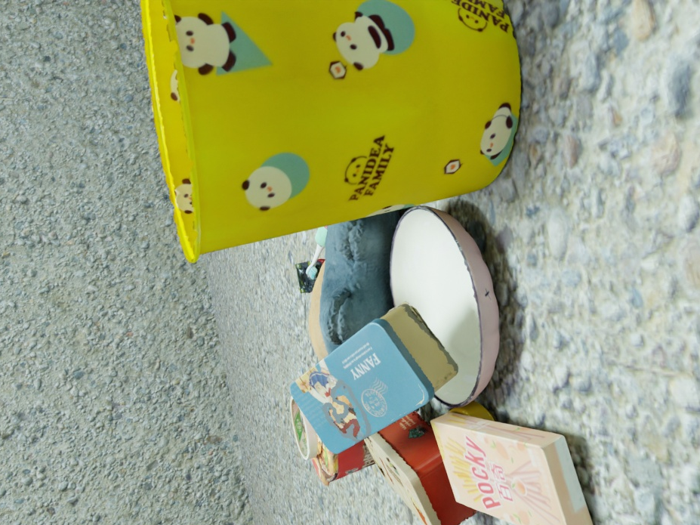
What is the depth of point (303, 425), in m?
0.903
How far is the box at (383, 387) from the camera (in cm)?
64.7
